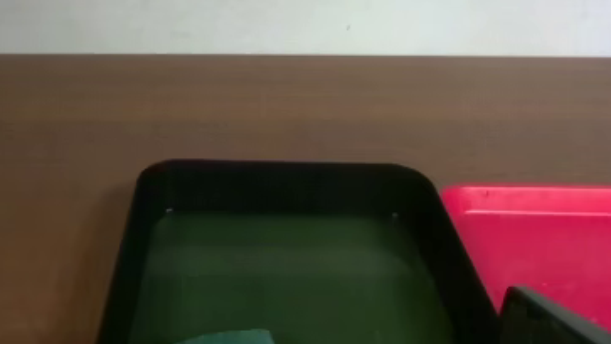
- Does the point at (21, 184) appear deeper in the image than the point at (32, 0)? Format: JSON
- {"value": false}
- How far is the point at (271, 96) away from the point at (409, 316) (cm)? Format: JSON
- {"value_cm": 28.1}
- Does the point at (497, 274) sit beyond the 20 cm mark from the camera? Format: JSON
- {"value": true}
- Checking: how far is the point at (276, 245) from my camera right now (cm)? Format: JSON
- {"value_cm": 35.8}
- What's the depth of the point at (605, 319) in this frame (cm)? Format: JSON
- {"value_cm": 33.8}
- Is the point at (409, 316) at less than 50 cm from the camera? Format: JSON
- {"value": true}
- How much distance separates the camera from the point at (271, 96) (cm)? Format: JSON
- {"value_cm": 53.9}
